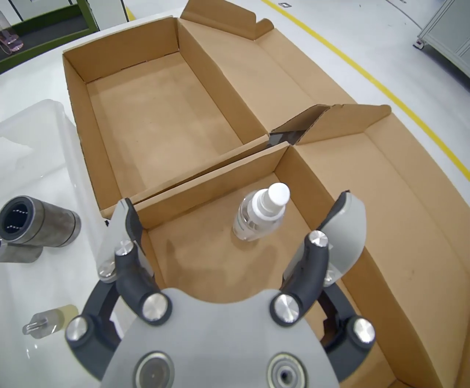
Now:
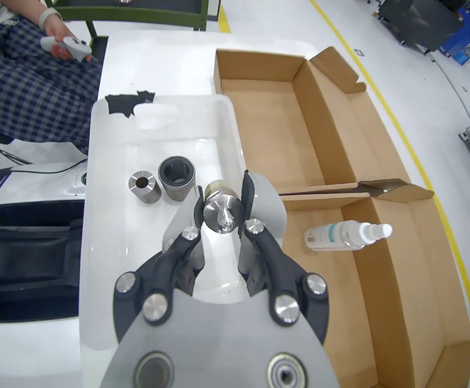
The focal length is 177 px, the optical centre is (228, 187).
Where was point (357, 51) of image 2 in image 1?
[282, 4]
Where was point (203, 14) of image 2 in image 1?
[93, 27]
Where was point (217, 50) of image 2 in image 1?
[63, 53]
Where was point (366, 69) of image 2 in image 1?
[298, 18]
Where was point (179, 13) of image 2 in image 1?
[67, 37]
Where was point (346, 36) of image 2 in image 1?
out of view
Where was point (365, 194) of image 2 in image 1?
[282, 144]
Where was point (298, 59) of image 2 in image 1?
[167, 21]
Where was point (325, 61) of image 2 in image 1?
[202, 11]
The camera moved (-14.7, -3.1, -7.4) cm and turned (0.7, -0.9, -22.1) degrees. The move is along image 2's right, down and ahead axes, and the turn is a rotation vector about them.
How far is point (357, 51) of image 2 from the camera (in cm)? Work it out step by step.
Same point in image 1: (282, 4)
Lens distortion: too large to triangulate
Depth ~ 186.3 cm
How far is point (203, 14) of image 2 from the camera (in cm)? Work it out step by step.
Same point in image 1: (93, 27)
Lens distortion: too large to triangulate
Depth ~ 74.5 cm
